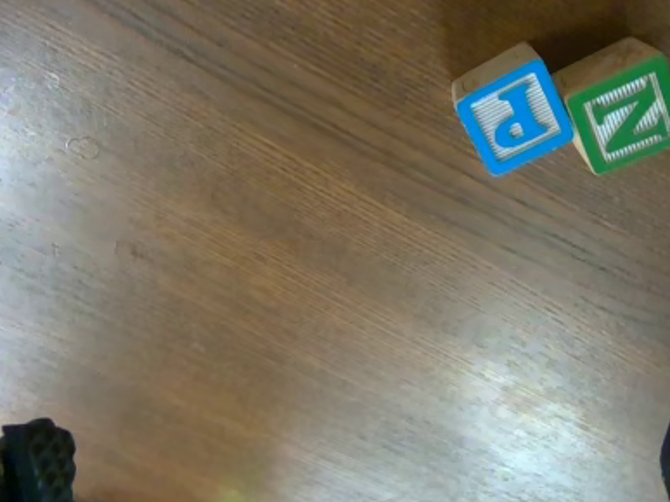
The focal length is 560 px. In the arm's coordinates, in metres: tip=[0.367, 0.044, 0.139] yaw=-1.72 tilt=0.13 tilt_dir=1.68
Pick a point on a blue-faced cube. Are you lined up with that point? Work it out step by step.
Blue-faced cube: at (509, 106)
Spot straight below the gripper: (395, 160)
Offset right in the picture ≈ 0.037 m
Offset up in the picture ≈ 0.031 m
Picture right, in the arm's axes = (cos(yaw), sin(yaw)) = (cos(-1.72), sin(-1.72)) = (-0.149, -0.989)
Picture up, in the arm's axes = (-sin(yaw), cos(yaw)) = (0.989, -0.149)
Move = offset right × picture right + offset up × picture up = 0.037 × (-0.149, -0.989) + 0.031 × (0.989, -0.149) = (0.025, -0.041) m
Goal = tip + move = (0.367, 0.044) + (0.025, -0.041) = (0.392, 0.003) m
Length of the move = √(0.025² + (-0.041)²) = 0.048 m
Lined up (within 0.02 m)? 0.048 ≥ 0.02, so no
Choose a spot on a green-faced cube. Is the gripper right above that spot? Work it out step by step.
Green-faced cube: at (617, 89)
Spot straight below the gripper: (395, 160)
Offset right in the picture ≈ 0.068 m
Offset up in the picture ≈ 0.038 m
Picture right, in the arm's axes = (cos(yaw), sin(yaw)) = (cos(-1.72), sin(-1.72)) = (-0.149, -0.989)
Picture up, in the arm's axes = (-sin(yaw), cos(yaw)) = (0.989, -0.149)
Move = offset right × picture right + offset up × picture up = 0.068 × (-0.149, -0.989) + 0.038 × (0.989, -0.149) = (0.027, -0.073) m
Goal = tip + move = (0.367, 0.044) + (0.027, -0.073) = (0.394, -0.029) m
Length of the move = √(0.027² + (-0.073)²) = 0.078 m
Lined up (within 0.02 m)? 0.078 ≥ 0.02, so no
